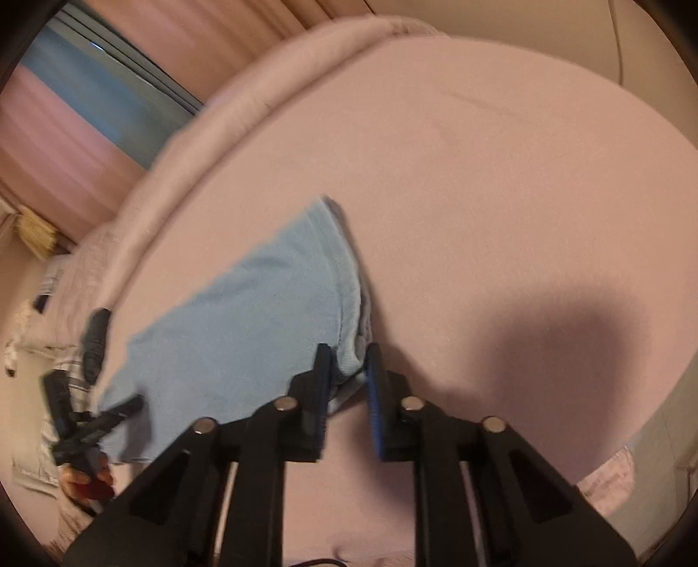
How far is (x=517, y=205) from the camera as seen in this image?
0.479 feet

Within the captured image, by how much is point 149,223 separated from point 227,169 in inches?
11.06

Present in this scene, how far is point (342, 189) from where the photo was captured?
0.741 feet

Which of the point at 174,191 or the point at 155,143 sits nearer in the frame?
the point at 174,191

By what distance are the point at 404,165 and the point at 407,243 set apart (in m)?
0.078

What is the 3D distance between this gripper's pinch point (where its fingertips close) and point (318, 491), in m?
0.097

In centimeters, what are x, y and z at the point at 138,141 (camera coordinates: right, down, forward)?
(-104.7, -72.9, 89.7)

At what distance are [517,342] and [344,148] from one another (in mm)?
240

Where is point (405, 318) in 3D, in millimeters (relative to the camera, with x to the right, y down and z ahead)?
(35, 19, 154)

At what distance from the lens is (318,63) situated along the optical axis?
0.384 m

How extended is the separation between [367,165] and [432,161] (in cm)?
6.1

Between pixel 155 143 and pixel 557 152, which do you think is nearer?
pixel 557 152

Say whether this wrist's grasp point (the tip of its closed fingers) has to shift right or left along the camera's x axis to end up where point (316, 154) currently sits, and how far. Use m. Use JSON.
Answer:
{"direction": "left", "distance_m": 0.035}

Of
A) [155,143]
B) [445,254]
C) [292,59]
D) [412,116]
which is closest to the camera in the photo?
[445,254]

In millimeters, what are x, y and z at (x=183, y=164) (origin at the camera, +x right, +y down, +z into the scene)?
(-358, -268, 466)

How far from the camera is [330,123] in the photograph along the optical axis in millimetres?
302

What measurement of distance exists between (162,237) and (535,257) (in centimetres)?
63.7

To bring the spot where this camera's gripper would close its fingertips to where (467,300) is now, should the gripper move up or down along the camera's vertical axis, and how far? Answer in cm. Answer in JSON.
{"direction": "up", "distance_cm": 2.9}

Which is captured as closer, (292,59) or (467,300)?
(467,300)

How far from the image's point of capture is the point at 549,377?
0.103 metres

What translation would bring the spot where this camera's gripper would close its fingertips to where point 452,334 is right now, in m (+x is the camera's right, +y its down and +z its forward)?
(0.057, -0.010, 0.008)

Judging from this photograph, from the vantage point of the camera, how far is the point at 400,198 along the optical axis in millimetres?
192

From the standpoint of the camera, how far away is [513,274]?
13.3 centimetres

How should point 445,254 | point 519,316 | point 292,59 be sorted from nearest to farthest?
point 519,316, point 445,254, point 292,59

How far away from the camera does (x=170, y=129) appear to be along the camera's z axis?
89.6cm

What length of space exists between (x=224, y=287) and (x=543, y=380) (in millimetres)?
252

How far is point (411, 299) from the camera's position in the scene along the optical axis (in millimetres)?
158
